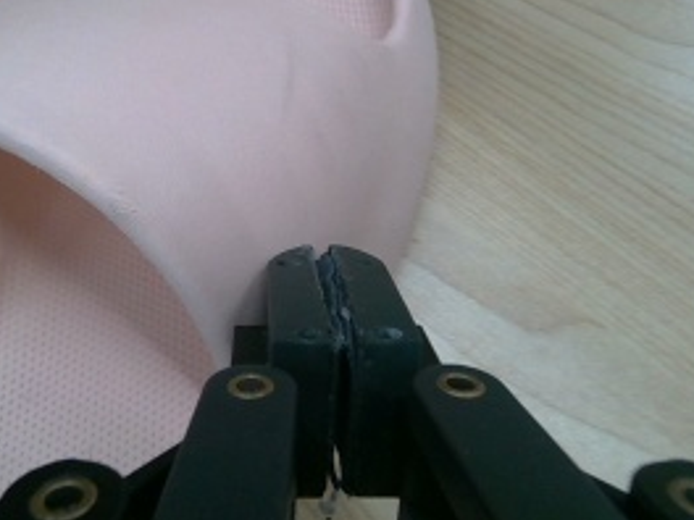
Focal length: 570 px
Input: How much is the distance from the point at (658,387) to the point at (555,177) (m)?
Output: 0.061 m.
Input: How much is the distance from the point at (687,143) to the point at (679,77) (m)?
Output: 0.021 m.
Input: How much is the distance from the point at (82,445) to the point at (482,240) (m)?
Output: 0.121 m.
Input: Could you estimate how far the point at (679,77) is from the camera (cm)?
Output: 17.9 cm.
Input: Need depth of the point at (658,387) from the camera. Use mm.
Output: 151 mm.
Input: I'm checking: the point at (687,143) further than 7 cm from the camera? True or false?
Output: True.
